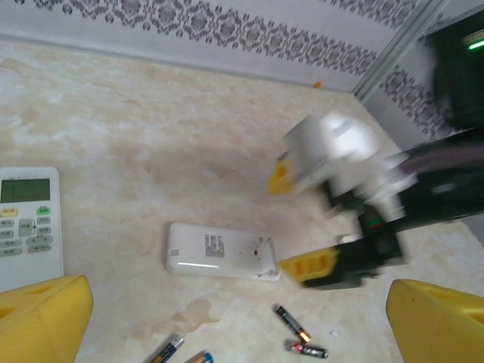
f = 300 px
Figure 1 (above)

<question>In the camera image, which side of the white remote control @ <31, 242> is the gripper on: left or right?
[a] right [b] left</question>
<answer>a</answer>
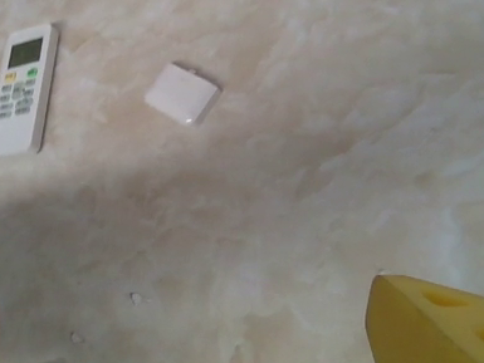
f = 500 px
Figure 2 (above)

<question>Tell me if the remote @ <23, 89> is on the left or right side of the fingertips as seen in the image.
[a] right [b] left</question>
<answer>b</answer>
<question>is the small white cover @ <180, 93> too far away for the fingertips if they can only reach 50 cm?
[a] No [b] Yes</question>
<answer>a</answer>
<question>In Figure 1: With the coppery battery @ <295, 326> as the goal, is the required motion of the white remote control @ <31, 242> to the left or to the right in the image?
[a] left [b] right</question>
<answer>b</answer>
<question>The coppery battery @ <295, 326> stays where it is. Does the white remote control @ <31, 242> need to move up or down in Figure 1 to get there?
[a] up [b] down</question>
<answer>b</answer>
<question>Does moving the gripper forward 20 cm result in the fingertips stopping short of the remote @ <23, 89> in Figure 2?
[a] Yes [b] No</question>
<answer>a</answer>
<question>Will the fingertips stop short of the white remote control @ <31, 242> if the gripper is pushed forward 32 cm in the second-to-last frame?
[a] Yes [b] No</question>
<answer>b</answer>
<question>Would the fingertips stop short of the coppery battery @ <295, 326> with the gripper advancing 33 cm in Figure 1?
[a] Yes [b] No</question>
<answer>b</answer>
